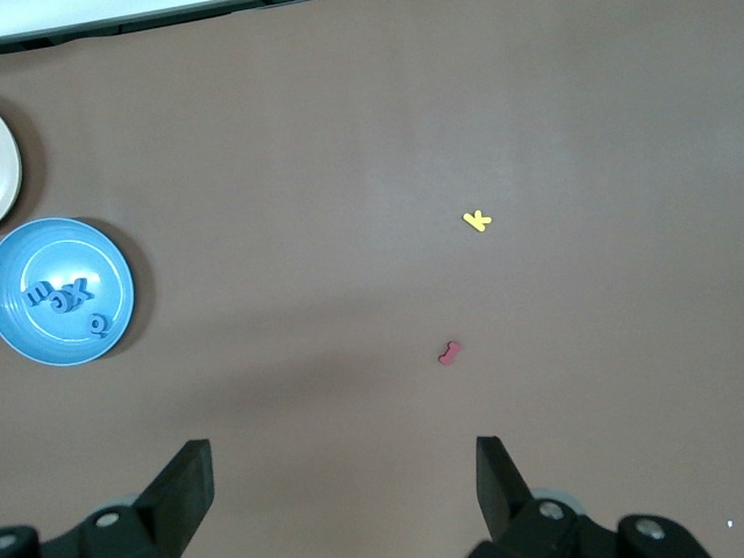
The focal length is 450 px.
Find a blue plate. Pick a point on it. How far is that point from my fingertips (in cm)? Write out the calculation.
Where the fingertips would meet: at (344, 444), depth ~ 16.4 cm
Blue plate: at (65, 278), depth ~ 61.0 cm
Ahead = object depth - fingertip depth = 61.0 - 16.4 = 44.6 cm
Right of the fingertips ~ -41.2 cm
Down from the fingertips ~ -6.3 cm
Straight-line distance = sqrt(ahead**2 + right**2 + down**2) = sqrt(44.6**2 + (-41.2)**2 + (-6.3)**2) = 61.0 cm
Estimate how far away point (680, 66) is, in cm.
58.4
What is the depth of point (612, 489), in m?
0.631
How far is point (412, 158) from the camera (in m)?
0.597
